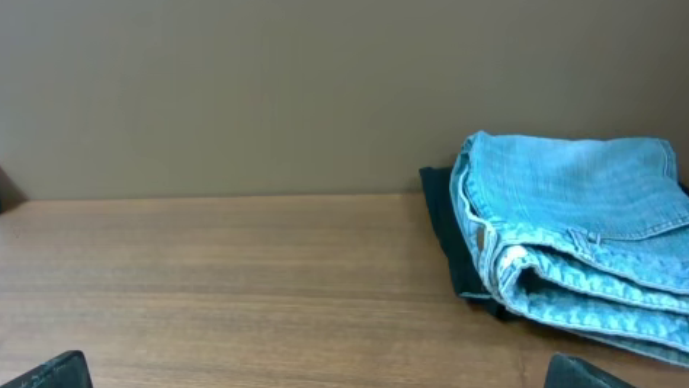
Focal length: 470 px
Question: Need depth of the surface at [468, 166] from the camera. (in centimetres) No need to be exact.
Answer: about 48 centimetres

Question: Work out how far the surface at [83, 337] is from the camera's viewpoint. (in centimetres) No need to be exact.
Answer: about 41 centimetres

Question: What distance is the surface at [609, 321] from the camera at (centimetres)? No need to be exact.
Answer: about 33 centimetres

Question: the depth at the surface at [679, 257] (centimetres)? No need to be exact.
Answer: about 37 centimetres

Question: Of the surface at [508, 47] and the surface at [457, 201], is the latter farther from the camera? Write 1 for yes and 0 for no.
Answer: 0

